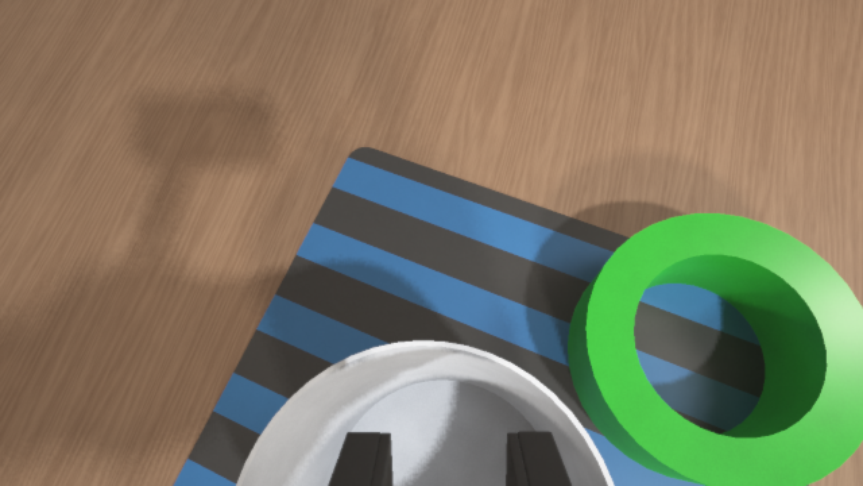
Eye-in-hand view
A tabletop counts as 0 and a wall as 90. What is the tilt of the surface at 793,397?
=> about 90 deg
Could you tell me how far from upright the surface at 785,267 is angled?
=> about 90 deg
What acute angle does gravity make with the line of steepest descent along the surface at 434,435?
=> about 90 deg
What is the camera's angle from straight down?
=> about 20 deg
